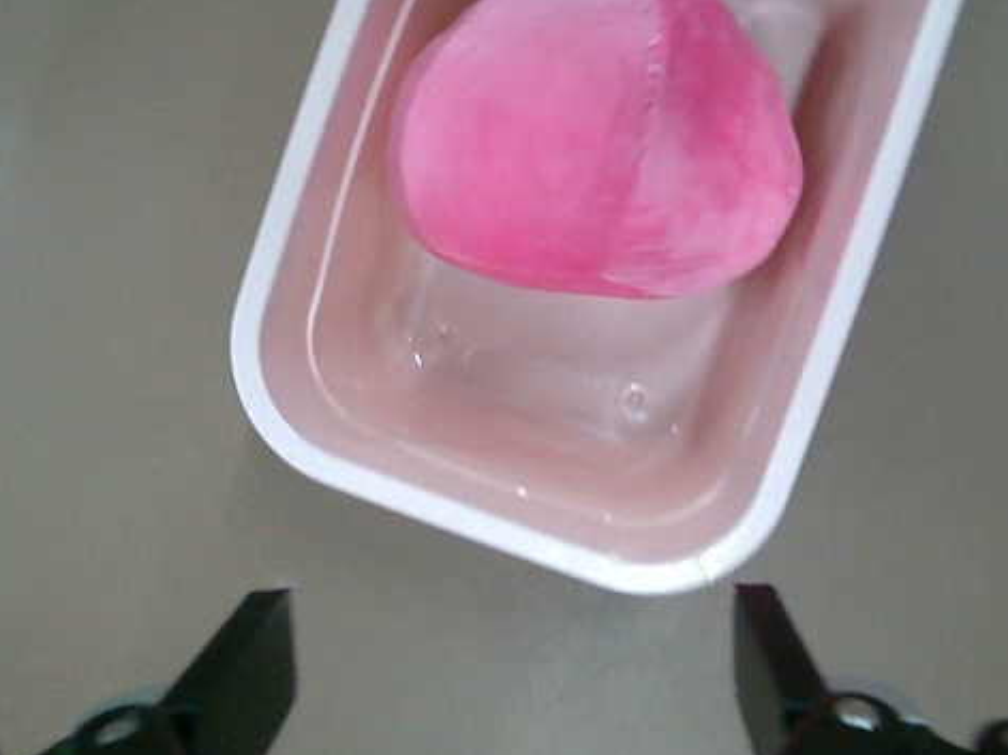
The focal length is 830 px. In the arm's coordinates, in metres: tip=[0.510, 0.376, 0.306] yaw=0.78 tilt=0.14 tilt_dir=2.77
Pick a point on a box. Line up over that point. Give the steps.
Box: pixel (617, 443)
Where the gripper would land: (574, 420)
Gap right in the picture ≈ 0.023 m
Gap up in the picture ≈ -0.013 m
Picture right, in the arm's axes = (cos(yaw), sin(yaw)) = (cos(0.78), sin(0.78)) = (0.711, 0.703)
Picture up, in the arm's axes = (-sin(yaw), cos(yaw)) = (-0.703, 0.711)
Move = gap right × picture right + gap up × picture up = 0.023 × (0.711, 0.703) + (-0.013) × (-0.703, 0.711) = (0.025, 0.007) m
Goal = tip + move = (0.510, 0.376) + (0.025, 0.007) = (0.535, 0.383) m
Distance to move = √(0.025² + 0.007²) = 0.026 m
Lined up already (within 0.02 m)? 0.026 ≥ 0.02, so no
